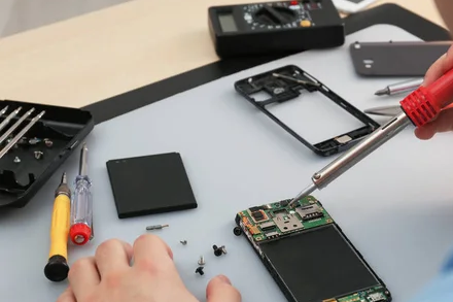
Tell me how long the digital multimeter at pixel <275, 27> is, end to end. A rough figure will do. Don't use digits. one hundred twenty-four millimetres
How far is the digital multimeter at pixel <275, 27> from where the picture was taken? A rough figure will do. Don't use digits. one thousand seventy-three millimetres
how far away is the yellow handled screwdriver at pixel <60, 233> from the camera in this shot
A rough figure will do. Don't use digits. eight hundred thirty-one millimetres
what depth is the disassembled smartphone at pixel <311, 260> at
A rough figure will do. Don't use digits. eight hundred seventeen millimetres
